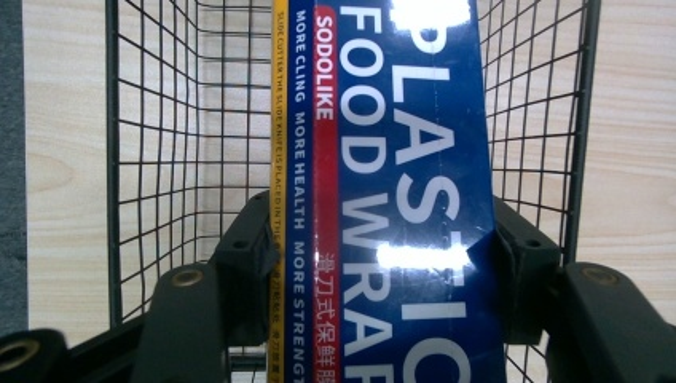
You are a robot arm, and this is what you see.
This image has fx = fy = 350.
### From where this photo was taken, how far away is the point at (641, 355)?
The range from the camera to the point at (641, 355) is 4.6 cm.

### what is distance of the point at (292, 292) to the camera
Relative to the camera, the point at (292, 292) sits at a depth of 6.6 cm.

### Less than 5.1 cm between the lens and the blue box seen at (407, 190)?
No.

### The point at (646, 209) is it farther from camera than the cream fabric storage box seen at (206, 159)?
I don't see the cream fabric storage box anywhere in the frame.

